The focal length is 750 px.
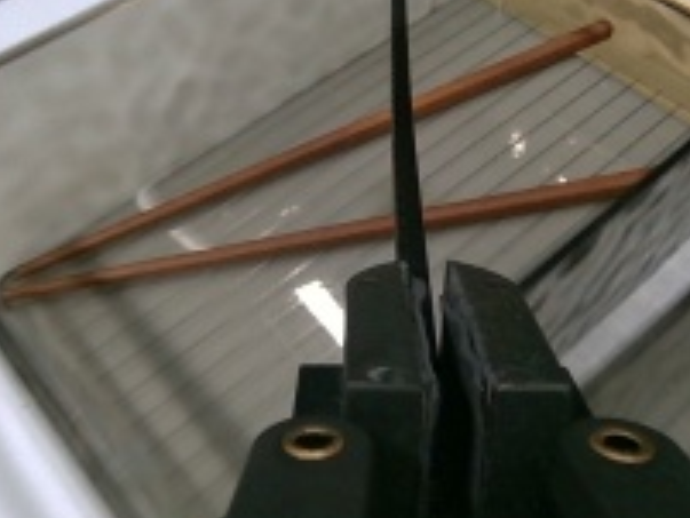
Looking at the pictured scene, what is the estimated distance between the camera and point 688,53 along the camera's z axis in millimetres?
278

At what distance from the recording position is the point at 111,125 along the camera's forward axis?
25.4cm

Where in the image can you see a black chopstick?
(403, 145)

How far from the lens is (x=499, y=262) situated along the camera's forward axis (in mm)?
248

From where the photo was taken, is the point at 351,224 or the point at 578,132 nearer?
the point at 351,224

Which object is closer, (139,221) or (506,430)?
(506,430)

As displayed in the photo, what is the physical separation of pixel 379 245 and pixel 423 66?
0.304 feet

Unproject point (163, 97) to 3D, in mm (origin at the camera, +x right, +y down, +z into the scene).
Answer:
(-63, -56, 261)

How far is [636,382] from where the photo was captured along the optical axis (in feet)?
0.731

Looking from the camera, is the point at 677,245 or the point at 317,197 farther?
the point at 317,197

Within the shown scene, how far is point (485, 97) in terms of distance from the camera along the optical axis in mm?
295

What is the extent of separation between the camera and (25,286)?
25.0cm

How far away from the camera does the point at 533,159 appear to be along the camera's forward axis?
0.898 ft

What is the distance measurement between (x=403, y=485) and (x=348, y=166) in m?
0.209

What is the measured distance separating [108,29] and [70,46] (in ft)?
0.044

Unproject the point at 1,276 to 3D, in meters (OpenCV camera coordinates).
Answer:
(-0.117, 0.006, 0.255)

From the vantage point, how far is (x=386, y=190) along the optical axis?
0.269 metres
